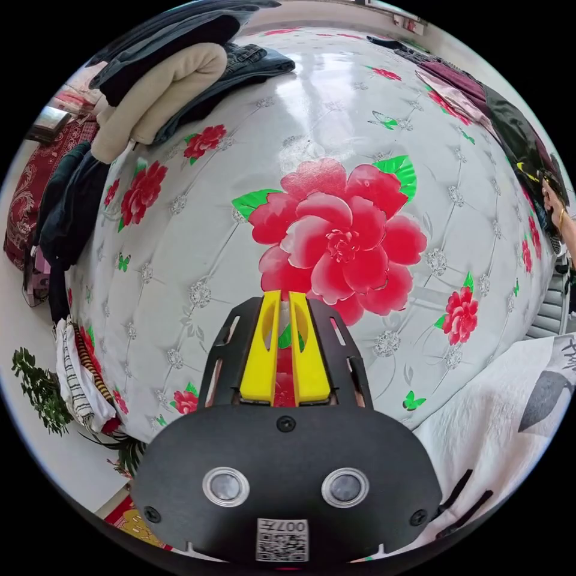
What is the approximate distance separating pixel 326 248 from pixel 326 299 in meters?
0.059

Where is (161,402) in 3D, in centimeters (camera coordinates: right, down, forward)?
(-28.1, 24.0, 25.8)

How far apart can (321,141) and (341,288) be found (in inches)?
8.56

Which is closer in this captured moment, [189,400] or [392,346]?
[392,346]

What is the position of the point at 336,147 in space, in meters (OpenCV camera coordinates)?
(0.067, -0.208, 0.184)

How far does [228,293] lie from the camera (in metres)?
0.214

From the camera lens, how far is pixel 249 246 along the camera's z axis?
208 mm

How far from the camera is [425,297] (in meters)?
0.170

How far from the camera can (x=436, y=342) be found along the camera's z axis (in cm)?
16.8

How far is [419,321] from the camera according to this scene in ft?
0.565

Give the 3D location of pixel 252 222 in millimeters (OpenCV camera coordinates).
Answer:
(-48, -91, 206)

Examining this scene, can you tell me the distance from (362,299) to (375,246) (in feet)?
0.214

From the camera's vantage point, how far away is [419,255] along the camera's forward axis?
17.1 cm

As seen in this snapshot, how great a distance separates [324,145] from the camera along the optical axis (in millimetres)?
187

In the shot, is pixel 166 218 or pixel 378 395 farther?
pixel 166 218

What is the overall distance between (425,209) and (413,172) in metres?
0.061

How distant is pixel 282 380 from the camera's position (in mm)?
200

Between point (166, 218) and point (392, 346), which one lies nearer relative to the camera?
point (392, 346)

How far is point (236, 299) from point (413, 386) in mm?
270

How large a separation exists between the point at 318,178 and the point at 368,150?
3.72 inches

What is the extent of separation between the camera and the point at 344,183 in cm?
18.5
